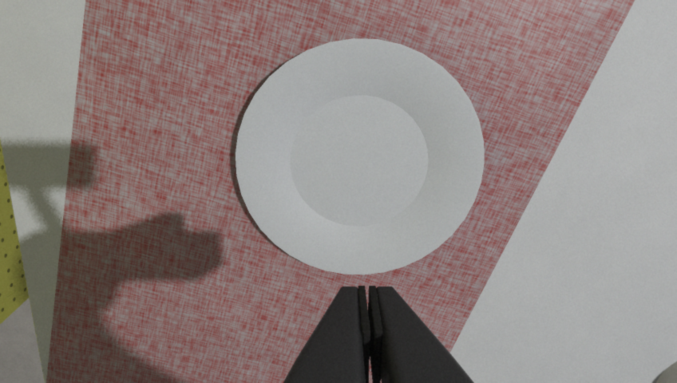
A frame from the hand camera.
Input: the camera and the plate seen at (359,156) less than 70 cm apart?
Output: yes
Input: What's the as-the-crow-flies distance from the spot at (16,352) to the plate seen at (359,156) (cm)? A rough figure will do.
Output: 140 cm
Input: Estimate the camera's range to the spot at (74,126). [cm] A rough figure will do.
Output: 39 cm
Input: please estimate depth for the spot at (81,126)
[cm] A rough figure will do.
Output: 39 cm
